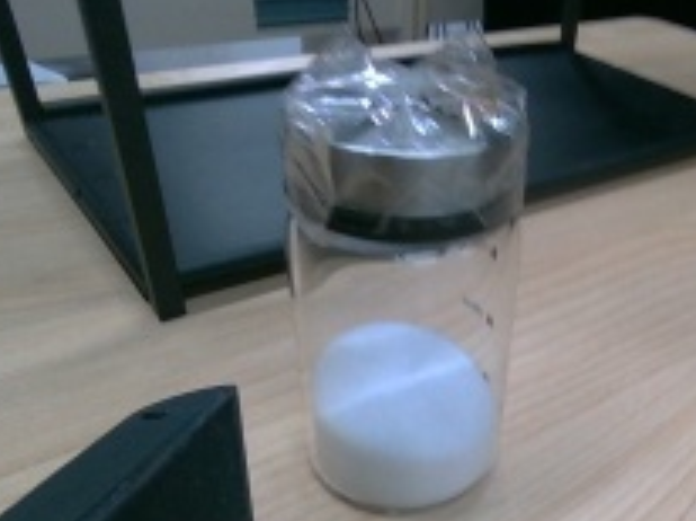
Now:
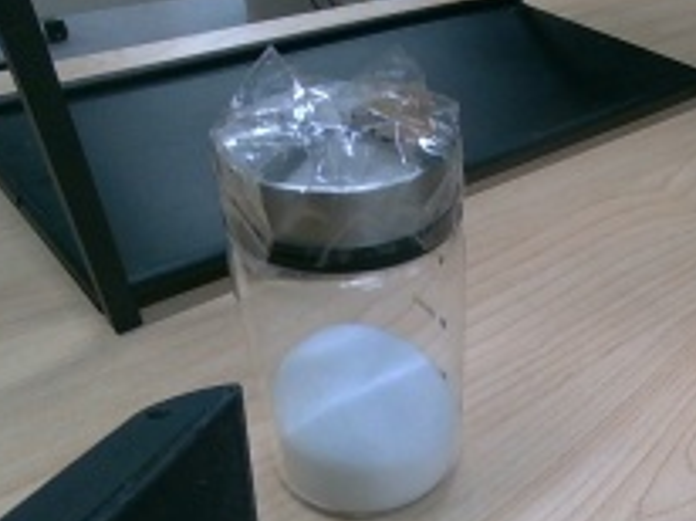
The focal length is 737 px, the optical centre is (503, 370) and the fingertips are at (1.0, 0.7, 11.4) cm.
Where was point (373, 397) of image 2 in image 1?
[414, 389]
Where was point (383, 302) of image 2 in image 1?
[435, 288]
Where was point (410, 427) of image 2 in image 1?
[449, 423]
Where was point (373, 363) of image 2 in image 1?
[417, 357]
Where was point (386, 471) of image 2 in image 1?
[422, 467]
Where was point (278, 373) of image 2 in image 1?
[322, 354]
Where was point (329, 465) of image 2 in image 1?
[364, 454]
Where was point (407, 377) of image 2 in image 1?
[449, 374]
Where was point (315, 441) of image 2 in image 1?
[353, 428]
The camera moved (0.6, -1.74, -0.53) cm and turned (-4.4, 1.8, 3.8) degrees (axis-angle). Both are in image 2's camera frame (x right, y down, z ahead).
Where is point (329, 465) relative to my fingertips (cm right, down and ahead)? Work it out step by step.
Same point in image 1: (364, 454)
Lens distortion: small
With the camera's turn undone = (364, 454) rotated by (4.4, -1.8, -3.8) degrees = (345, 407)
Disparity in y = 407 - 465 = -58 px
Pixels from centre = 407 - 370 = 37 px
Depth = (focal length * move down - pixels from centre * move ahead) / disparity = (737 * (-1.74) - 37 * (-0.53)) / (-58) = (-1282.38 - (-19.61)) / (-58) = -1262.77 / (-58) = 21.8 cm
Right of the camera = (x - centre x) * depth / focal length = (329 - 503) * 21.8 / 737 = -5.1 cm
Down from the camera = (y - centre y) * depth / focal length = (465 - 370) * 21.8 / 737 = 2.8 cm
From the fingertips = (right, down, depth) - fingertips = (-5.1, 2.8, 21.8) - (1.0, 0.7, 11.4) = (-6.1, 2.1, 10.4) cm
Between the fingers? no
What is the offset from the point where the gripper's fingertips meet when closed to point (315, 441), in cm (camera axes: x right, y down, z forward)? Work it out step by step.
Same point in image 1: (353, 428)
Lens distortion: small
With the camera's turn undone = (353, 428) rotated by (4.4, -1.8, -3.8) degrees = (332, 382)
Disparity in y = 382 - 441 = -59 px
Pixels from centre = 382 - 370 = 12 px
Depth = (focal length * move down - pixels from centre * move ahead) / disparity = (737 * (-1.74) - 12 * (-0.53)) / (-59) = (-1282.38 - (-6.36)) / (-59) = -1276.02 / (-59) = 21.6 cm
Right of the camera = (x - centre x) * depth / focal length = (315 - 503) * 21.6 / 737 = -5.5 cm
Down from the camera = (y - centre y) * depth / focal length = (441 - 370) * 21.6 / 737 = 2.1 cm
From the fingertips = (right, down, depth) - fingertips = (-5.5, 2.1, 21.6) - (1.0, 0.7, 11.4) = (-6.5, 1.4, 10.2) cm
Between the fingers? no
